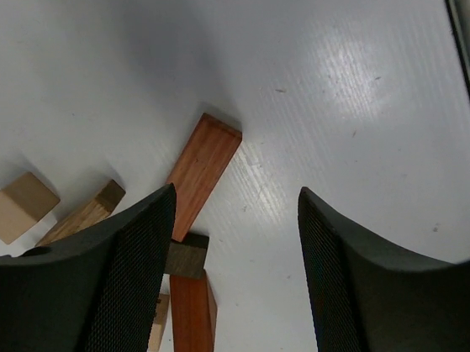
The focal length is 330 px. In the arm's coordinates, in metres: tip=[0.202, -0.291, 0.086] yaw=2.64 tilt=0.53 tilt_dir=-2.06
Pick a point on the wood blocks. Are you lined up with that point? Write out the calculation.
Wood blocks: at (18, 207)
Spot straight below the gripper: (240, 147)
Offset right in the picture ≈ -0.138 m
Offset up in the picture ≈ -0.035 m
Picture right, in the arm's axes = (cos(yaw), sin(yaw)) = (cos(2.64), sin(2.64)) = (-0.877, 0.481)
Picture up, in the arm's axes = (-sin(yaw), cos(yaw)) = (-0.481, -0.877)
Move = offset right × picture right + offset up × picture up = -0.138 × (-0.877, 0.481) + (-0.035) × (-0.481, -0.877) = (0.138, -0.036) m
Target = tip + move = (0.202, -0.291) + (0.138, -0.036) = (0.340, -0.327) m
Length of the move = √(0.138² + (-0.036)²) = 0.143 m
Lined up (within 0.02 m)? 0.143 ≥ 0.02, so no
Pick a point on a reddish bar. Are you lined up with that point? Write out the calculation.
Reddish bar: at (203, 165)
Spot straight below the gripper: (240, 147)
Offset right in the picture ≈ -0.024 m
Offset up in the picture ≈ -0.011 m
Picture right, in the arm's axes = (cos(yaw), sin(yaw)) = (cos(2.64), sin(2.64)) = (-0.877, 0.481)
Picture up, in the arm's axes = (-sin(yaw), cos(yaw)) = (-0.481, -0.877)
Move = offset right × picture right + offset up × picture up = -0.024 × (-0.877, 0.481) + (-0.011) × (-0.481, -0.877) = (0.026, -0.002) m
Target = tip + move = (0.202, -0.291) + (0.026, -0.002) = (0.228, -0.293) m
Length of the move = √(0.026² + (-0.002)²) = 0.026 m
Lined up (within 0.02 m)? 0.026 ≥ 0.02, so no
